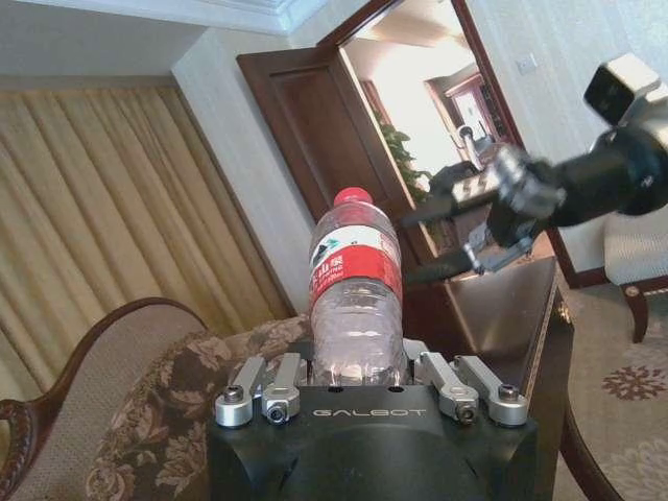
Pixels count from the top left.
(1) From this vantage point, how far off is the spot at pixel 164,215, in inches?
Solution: ~103.9 in.
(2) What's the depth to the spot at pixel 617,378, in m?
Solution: ~1.586 m.
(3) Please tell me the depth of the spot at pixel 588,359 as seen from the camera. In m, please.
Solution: ~1.768 m.
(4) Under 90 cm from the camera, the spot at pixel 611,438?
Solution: No.
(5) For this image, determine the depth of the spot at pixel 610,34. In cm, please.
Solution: ~194.7 cm.
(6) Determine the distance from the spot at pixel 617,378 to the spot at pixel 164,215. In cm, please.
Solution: ~254.7 cm.
